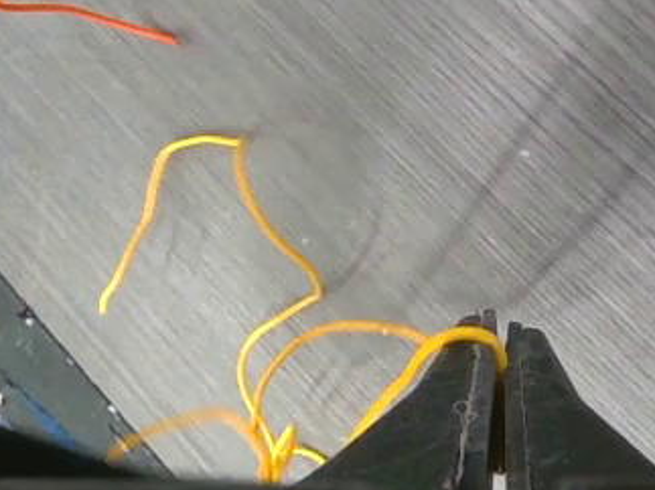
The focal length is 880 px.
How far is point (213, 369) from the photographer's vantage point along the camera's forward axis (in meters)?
0.325

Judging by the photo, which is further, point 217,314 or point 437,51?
point 217,314

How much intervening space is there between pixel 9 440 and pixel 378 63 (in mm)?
116

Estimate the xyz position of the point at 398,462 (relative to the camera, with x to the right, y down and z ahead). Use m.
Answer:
(0.007, 0.021, 0.086)

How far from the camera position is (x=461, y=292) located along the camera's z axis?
0.219 meters

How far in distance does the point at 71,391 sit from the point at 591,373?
28.7 cm

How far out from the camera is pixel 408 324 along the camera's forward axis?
0.782 feet

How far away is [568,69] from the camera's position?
17.0 centimetres

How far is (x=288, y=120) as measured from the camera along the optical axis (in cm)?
23.8

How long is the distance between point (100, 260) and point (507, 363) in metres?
0.254

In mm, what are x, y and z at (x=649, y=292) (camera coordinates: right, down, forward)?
(68, 10, 177)

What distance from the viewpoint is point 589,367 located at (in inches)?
7.79

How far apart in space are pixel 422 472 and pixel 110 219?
26.4 cm

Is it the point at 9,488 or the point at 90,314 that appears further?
the point at 90,314

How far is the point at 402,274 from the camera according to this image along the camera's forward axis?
9.13 inches

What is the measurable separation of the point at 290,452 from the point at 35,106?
0.497ft

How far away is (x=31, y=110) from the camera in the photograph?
0.339 m

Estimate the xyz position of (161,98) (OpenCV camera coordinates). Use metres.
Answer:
(-0.047, -0.044, 0.277)

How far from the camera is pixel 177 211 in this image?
0.976 feet

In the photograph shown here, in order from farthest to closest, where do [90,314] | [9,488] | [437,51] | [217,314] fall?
[90,314]
[217,314]
[437,51]
[9,488]

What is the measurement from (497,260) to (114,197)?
0.536 ft

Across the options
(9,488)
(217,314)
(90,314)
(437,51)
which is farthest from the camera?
(90,314)

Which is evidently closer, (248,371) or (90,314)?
(248,371)
